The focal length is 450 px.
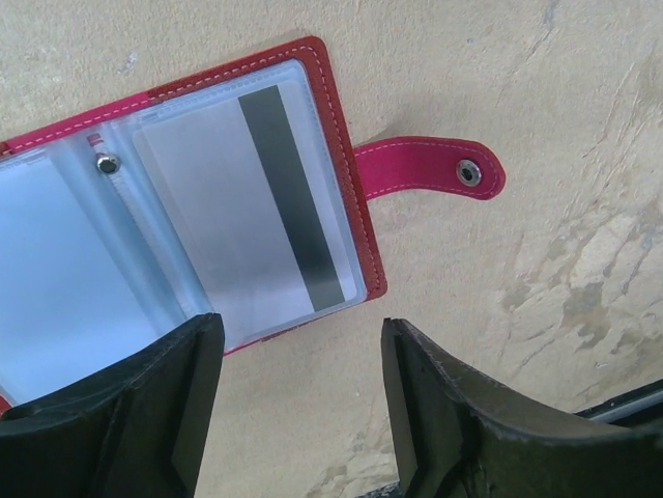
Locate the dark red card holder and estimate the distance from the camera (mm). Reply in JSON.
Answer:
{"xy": [340, 198], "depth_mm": 164}

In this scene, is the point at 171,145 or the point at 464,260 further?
the point at 464,260

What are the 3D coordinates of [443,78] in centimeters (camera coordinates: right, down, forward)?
(4.1, -6.3, 16.6)

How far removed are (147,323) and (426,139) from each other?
119 mm

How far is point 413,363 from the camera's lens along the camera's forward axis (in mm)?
100

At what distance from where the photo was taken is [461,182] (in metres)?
0.15

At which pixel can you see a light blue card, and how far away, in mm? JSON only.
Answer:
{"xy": [13, 270], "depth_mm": 142}

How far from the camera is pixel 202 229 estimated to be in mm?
158

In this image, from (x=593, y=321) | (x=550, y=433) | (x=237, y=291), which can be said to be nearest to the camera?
(x=550, y=433)

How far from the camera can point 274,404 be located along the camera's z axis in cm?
20.6

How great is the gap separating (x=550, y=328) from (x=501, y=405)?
0.19 meters

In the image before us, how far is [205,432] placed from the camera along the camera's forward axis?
0.12 m

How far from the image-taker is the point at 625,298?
24.8 centimetres

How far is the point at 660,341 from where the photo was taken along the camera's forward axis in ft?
0.90

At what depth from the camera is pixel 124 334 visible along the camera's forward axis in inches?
6.31

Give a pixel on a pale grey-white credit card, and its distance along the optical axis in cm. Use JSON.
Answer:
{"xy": [221, 223], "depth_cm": 15.9}

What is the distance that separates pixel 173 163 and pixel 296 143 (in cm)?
4.1

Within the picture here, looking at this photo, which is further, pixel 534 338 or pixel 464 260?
pixel 534 338

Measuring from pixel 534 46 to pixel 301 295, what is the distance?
13.0 cm

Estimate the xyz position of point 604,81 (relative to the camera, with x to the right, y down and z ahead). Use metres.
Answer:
(0.113, -0.070, 0.187)
